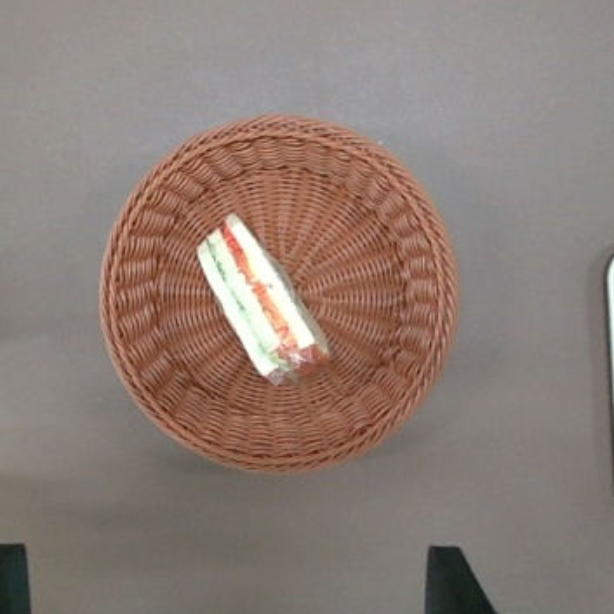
Report the depth value at the round reddish-brown wicker basket. Answer: 0.579 m
How wide should I open the fingers to get around the round reddish-brown wicker basket? Answer: 0.292 m
